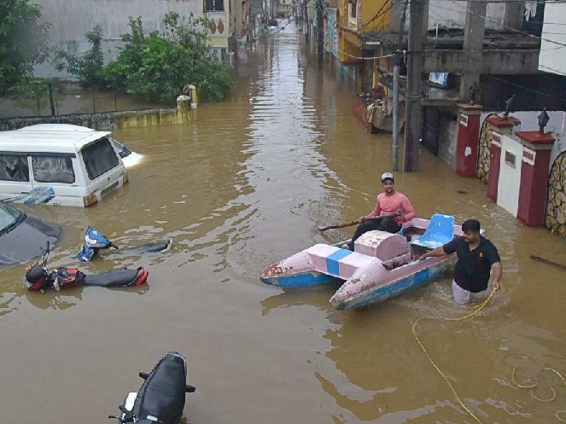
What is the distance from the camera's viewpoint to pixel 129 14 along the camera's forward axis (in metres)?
26.9

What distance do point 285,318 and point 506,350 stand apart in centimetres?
266

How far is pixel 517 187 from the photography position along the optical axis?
1158 centimetres

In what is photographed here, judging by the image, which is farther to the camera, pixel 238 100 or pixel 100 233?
pixel 238 100

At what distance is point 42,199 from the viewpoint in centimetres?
1147

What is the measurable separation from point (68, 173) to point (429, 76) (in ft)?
50.6

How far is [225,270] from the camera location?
9402mm

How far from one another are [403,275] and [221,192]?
6.15m

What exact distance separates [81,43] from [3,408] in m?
23.3

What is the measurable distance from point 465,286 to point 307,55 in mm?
49200

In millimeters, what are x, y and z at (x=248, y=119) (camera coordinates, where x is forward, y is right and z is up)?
(22452, -1246, 3361)

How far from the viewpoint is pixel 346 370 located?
676cm

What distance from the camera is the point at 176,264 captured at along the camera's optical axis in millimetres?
9538

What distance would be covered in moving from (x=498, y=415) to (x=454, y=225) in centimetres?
412

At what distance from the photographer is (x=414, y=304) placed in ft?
27.0

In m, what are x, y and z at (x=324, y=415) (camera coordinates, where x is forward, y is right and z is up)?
(6.01, 0.41, -1.98)

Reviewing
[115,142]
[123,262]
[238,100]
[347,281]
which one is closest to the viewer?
[347,281]

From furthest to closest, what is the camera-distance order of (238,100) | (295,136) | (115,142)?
(238,100) → (295,136) → (115,142)

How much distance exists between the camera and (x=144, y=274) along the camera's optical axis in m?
8.63

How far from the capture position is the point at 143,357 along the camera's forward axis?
6.96 m

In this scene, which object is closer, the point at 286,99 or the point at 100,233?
the point at 100,233

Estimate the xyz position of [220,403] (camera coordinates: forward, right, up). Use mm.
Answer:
(6163, -624, -1923)

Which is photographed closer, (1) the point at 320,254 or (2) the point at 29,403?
(2) the point at 29,403
